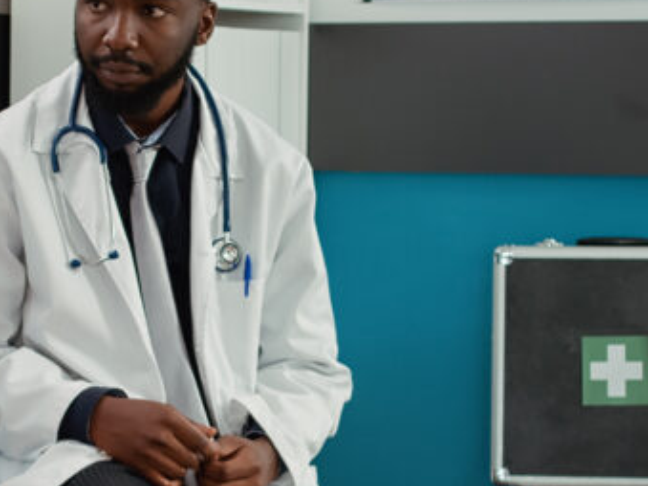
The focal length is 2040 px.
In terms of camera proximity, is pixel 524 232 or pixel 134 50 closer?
pixel 134 50

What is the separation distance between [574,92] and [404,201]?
13.1 inches

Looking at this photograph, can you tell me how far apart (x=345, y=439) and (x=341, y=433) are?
12mm

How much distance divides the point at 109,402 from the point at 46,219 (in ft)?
0.84

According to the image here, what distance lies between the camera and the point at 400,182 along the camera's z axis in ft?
11.5

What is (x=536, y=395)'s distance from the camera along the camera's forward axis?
3303mm

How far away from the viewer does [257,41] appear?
334 cm

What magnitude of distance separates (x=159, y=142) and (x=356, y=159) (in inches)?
33.5

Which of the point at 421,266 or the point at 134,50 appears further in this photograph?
the point at 421,266

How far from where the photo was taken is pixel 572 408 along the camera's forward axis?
10.8 ft

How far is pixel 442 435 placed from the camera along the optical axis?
3.48m

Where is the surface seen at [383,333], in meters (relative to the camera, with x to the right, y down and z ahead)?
(0.10, 0.15, 3.51)

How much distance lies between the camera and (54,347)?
257 cm

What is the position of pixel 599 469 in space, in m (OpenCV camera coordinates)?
(0.43, 0.36, 3.28)

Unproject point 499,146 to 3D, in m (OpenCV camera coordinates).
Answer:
(0.29, -0.16, 3.43)

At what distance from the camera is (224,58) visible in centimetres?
322

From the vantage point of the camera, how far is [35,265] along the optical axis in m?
2.58

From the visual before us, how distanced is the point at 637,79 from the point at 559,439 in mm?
592

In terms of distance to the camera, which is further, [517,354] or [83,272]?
[517,354]

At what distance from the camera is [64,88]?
270 centimetres

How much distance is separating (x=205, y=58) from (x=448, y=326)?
2.20ft
